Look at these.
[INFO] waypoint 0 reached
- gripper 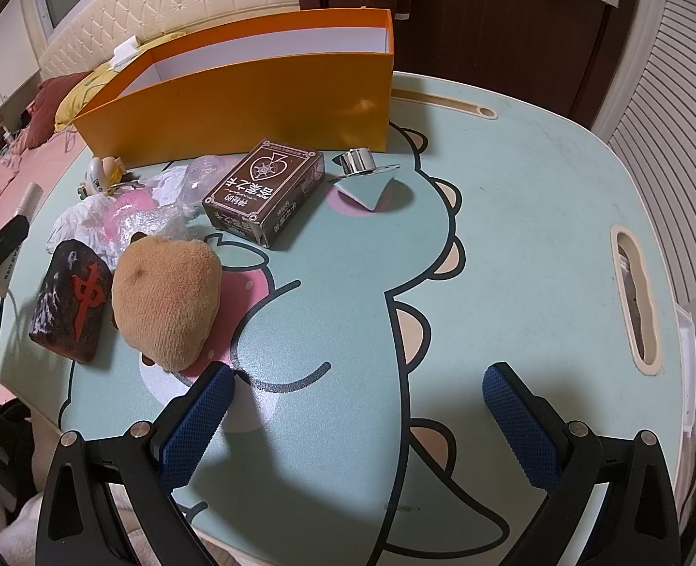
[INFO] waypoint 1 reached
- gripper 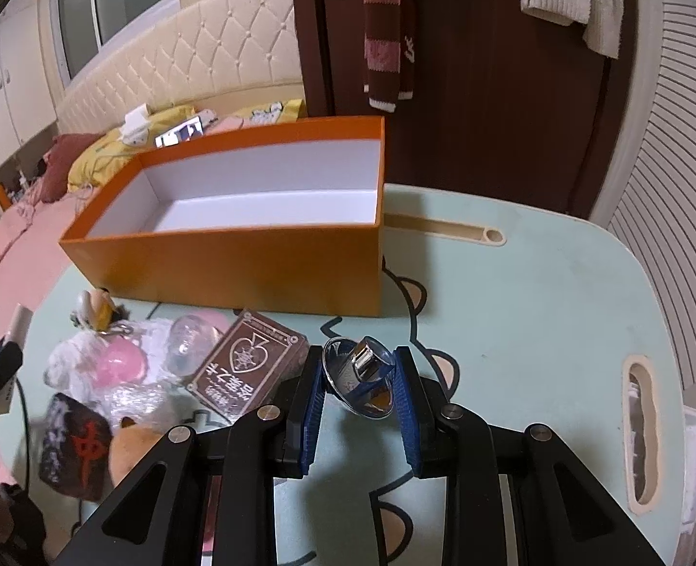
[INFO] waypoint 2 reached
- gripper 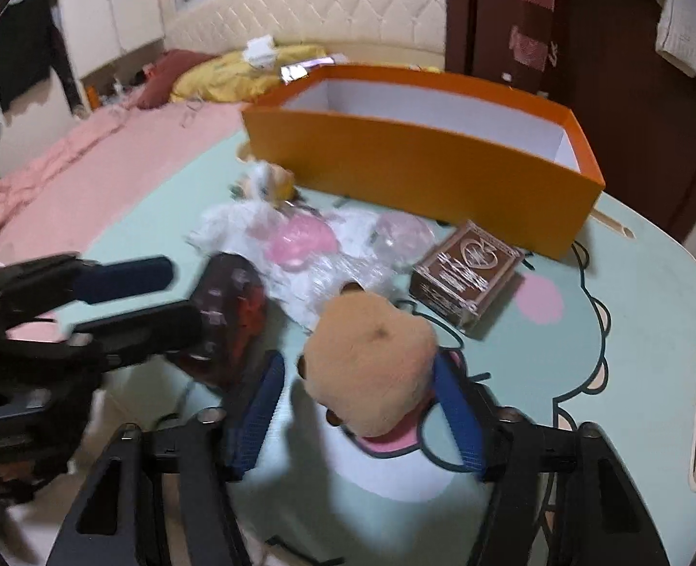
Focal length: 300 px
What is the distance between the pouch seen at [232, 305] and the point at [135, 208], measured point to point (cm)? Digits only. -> 21.8
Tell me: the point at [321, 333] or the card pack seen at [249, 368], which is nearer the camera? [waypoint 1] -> card pack seen at [249, 368]
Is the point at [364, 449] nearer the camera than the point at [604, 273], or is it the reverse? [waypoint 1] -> point at [364, 449]
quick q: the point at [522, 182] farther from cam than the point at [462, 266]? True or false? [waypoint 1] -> True
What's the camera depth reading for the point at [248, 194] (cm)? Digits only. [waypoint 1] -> 25.2
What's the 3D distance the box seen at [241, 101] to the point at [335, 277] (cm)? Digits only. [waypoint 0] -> 11.4
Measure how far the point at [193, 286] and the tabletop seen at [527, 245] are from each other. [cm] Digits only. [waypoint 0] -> 16.0
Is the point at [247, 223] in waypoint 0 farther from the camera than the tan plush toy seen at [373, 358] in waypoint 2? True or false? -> True
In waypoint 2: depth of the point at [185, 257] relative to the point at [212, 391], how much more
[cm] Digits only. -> 5.6
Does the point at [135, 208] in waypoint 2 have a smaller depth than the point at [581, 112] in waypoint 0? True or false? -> True
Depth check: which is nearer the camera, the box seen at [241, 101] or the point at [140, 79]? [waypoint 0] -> box seen at [241, 101]
